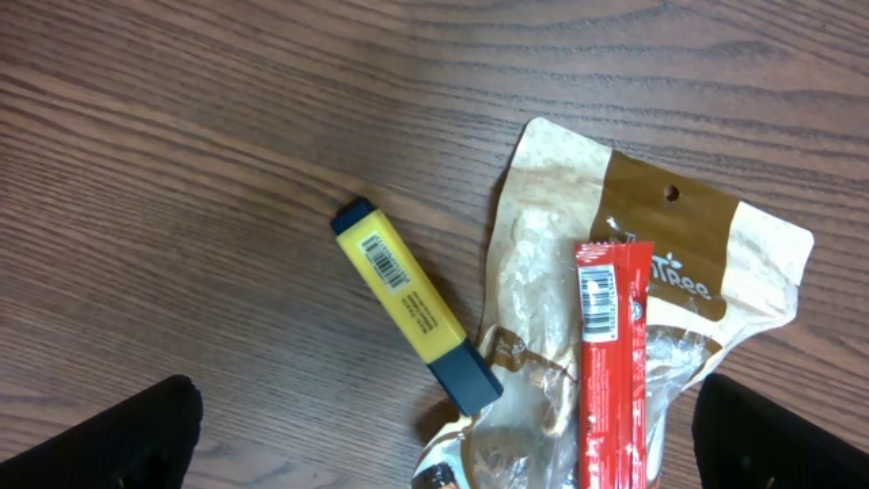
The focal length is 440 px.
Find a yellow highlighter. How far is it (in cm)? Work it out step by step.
Position in the image: (370, 242)
Edges: (346, 207), (484, 407)
Span in pixels = sqrt((484 - 346)^2 + (407 - 207)^2) = 243 px
Real span: about 11.8 cm
Distance from the camera = focal length * real span / span in pixels = 440 * 11.8 / 243 = 21.4 cm
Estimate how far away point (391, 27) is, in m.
0.20
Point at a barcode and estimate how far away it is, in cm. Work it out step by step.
Position in the image: (599, 296)
Edges: (596, 267), (601, 341)
Span in pixels = sqrt((601 - 596)^2 + (341 - 267)^2) = 74 px
Real span: about 3.2 cm
Distance from the camera = focal length * real span / span in pixels = 440 * 3.2 / 74 = 19.0 cm
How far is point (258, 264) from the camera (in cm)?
22.3
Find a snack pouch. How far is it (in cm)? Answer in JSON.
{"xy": [584, 194], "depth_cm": 20.5}
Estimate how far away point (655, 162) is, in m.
0.22
